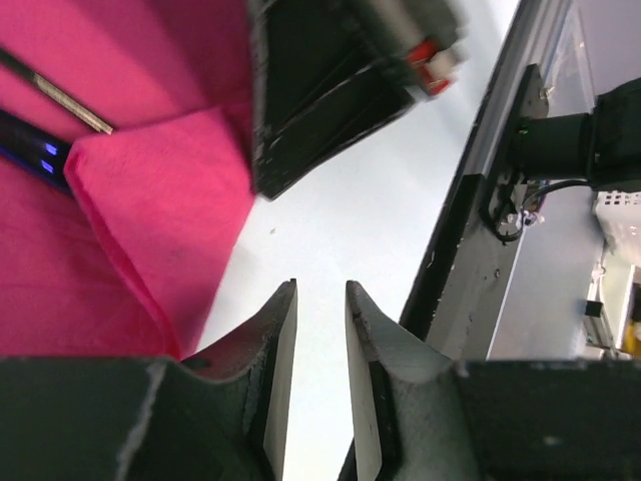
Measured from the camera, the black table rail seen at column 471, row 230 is 35.2 cm away.
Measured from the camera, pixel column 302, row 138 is 16.5 cm away.
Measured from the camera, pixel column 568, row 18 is 50.4 cm away.
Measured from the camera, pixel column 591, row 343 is 77.1 cm away.
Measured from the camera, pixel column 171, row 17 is 15.4 cm away.
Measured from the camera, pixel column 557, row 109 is 50.2 cm away.
